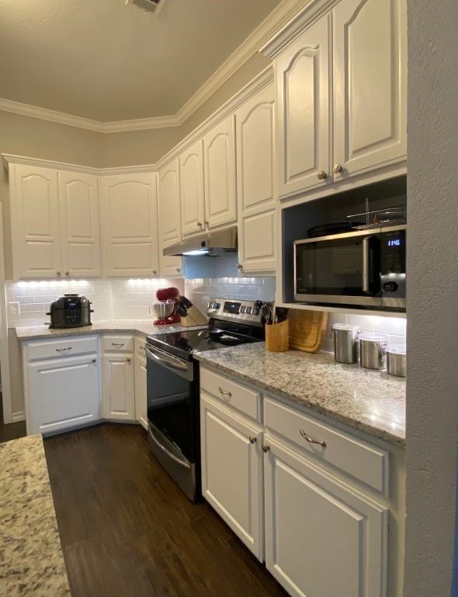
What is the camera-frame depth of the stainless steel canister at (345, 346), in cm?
159.7
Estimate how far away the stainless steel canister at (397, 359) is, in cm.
138.3
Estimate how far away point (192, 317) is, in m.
2.969
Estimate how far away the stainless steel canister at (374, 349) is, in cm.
148.0
